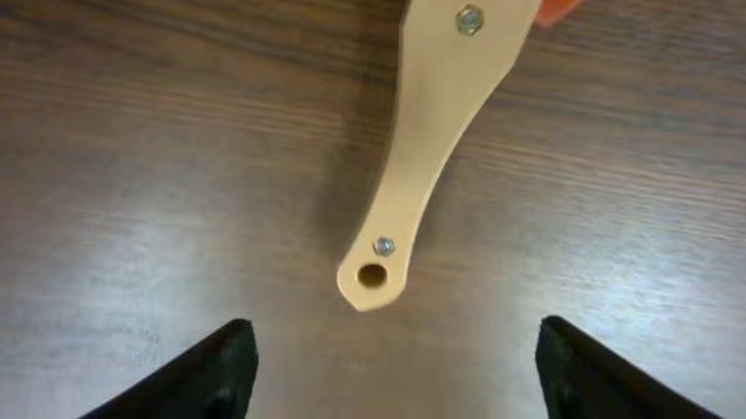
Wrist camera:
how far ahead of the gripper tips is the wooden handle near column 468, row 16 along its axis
5 centimetres
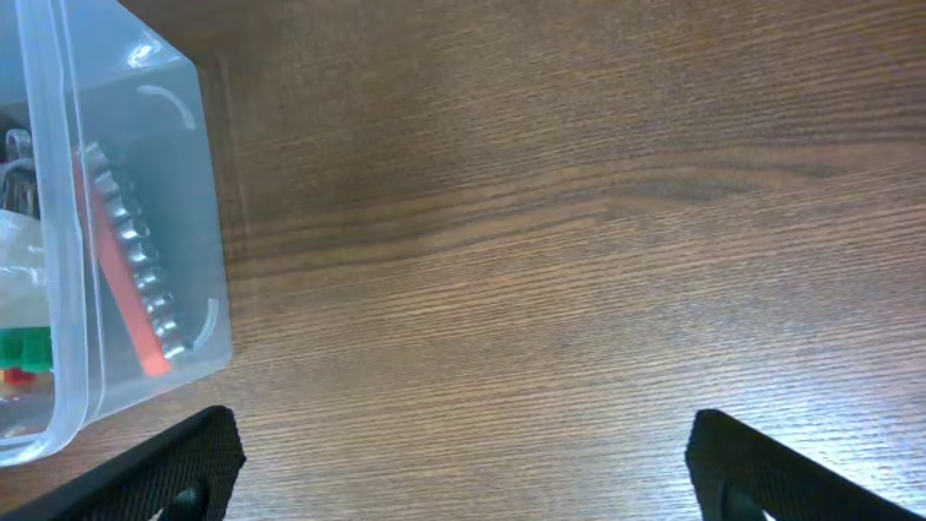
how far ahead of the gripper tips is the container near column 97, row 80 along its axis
19 centimetres
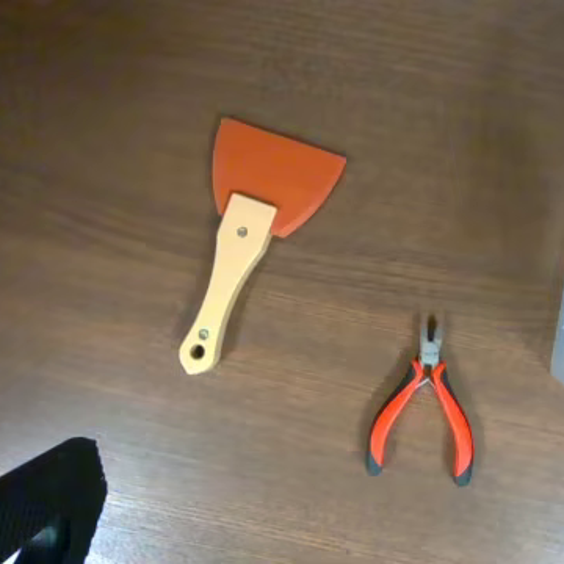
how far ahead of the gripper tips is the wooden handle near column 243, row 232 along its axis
27 centimetres
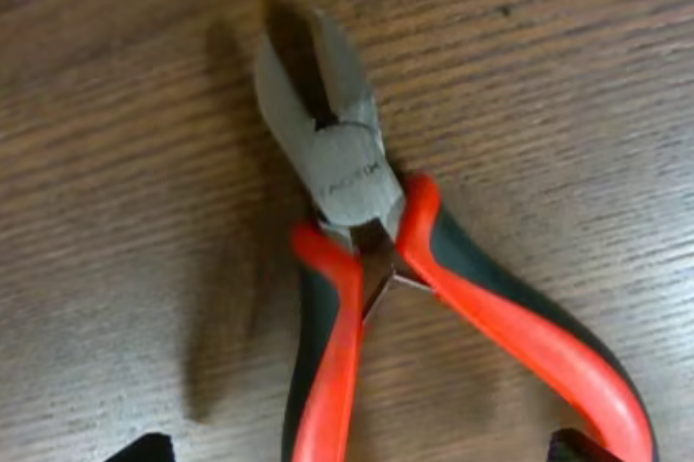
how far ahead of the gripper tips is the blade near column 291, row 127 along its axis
1 centimetre
